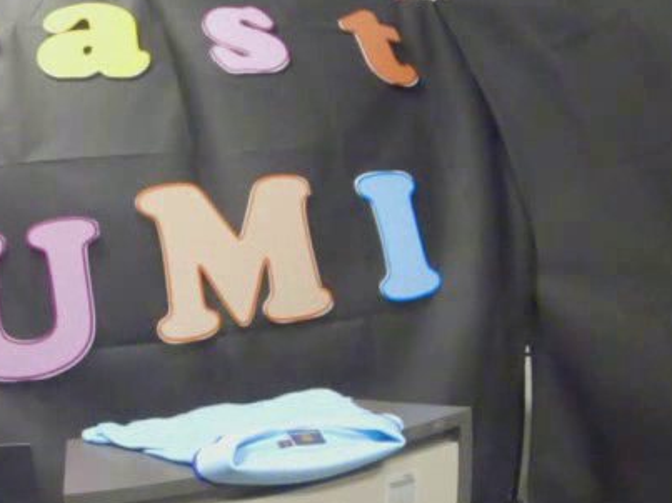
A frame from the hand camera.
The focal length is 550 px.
**Find the distance between the surface at (265, 14) and the camera.
1. 11 inches 2. 22 inches 3. 43 inches**
3

**What's the range from the camera to the surface at (74, 397)?
1. 15 inches 2. 30 inches**
2

**Is it the surface at (432, 4) or the surface at (237, 322) that's closer to the camera?
1. the surface at (237, 322) 2. the surface at (432, 4)**
1

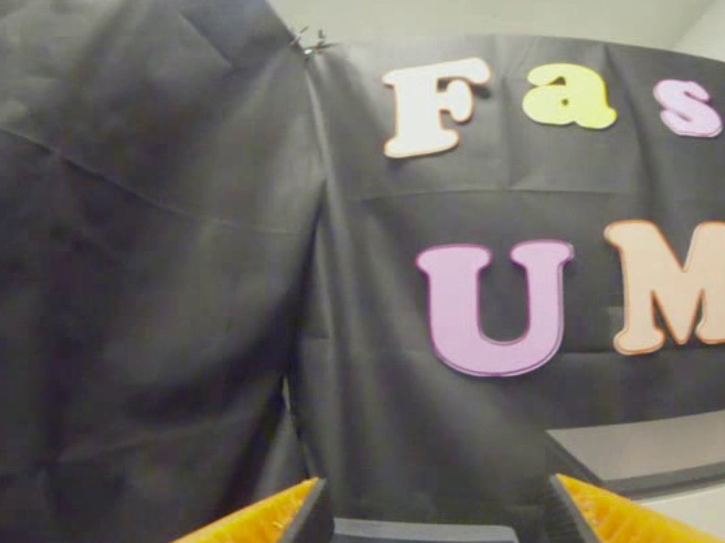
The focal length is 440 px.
**Find the distance between the surface at (431, 390) and the camera.
1. 21 inches 2. 32 inches**
2

**What's the range from the camera to the surface at (310, 272)?
1. 21 inches 2. 35 inches**
2

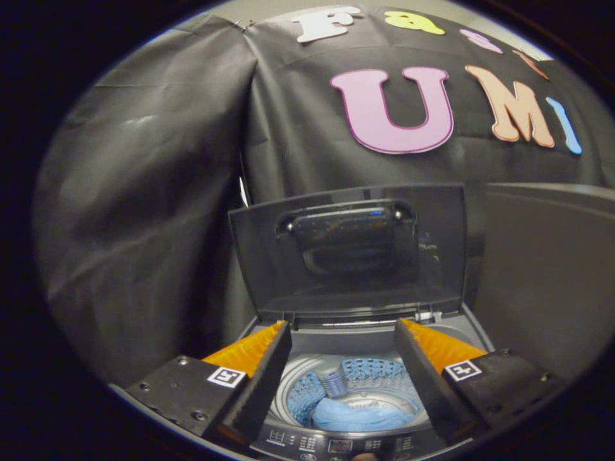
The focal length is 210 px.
**Find the distance between the surface at (457, 191) and the camera.
1. 9 inches 2. 5 inches**
1

**What's the range from the camera to the surface at (315, 280)?
1. 18 inches 2. 12 inches 3. 8 inches 4. 27 inches**
2

